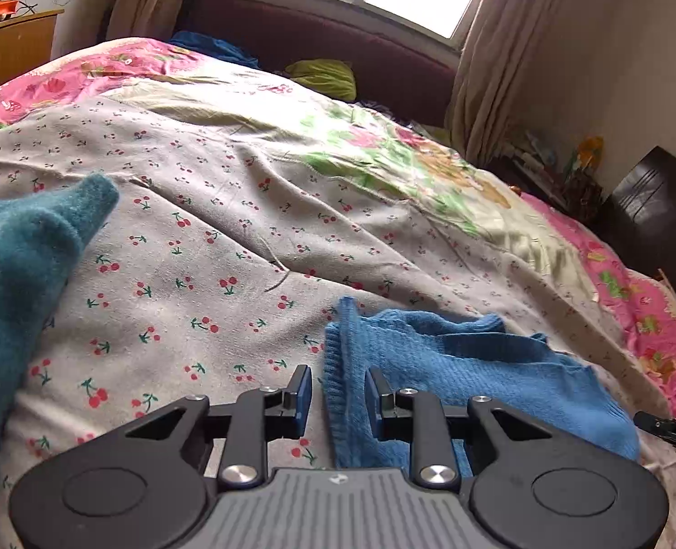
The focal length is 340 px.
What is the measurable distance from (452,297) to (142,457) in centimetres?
30.5

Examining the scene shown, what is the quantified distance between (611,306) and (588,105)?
1.533 metres

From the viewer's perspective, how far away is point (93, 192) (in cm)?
16.5

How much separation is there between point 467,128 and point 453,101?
0.190 meters

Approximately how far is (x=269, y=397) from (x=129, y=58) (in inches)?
37.97

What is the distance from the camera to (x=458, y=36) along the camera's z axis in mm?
1667

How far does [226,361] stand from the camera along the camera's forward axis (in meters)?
0.197

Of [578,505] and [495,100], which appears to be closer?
[578,505]

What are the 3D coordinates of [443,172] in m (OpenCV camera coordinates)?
(0.234, -0.231, 0.710)

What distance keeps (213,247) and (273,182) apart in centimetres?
13.0

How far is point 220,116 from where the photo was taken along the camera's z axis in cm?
42.7

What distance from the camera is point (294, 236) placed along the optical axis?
0.317 meters

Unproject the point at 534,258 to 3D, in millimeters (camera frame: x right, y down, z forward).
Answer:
(351, -33, 532)

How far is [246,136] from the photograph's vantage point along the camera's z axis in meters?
0.431

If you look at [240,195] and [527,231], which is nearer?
[240,195]

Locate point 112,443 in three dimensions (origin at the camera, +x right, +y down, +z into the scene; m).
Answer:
(-0.053, 0.039, 0.059)

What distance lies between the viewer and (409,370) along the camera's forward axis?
21.5 centimetres

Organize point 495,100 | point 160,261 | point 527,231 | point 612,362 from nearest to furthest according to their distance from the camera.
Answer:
point 160,261 < point 612,362 < point 527,231 < point 495,100

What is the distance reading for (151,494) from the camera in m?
0.046

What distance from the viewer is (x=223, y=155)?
35.8 cm

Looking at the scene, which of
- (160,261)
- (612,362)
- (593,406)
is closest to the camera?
(160,261)

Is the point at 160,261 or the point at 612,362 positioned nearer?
the point at 160,261

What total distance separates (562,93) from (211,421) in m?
2.308
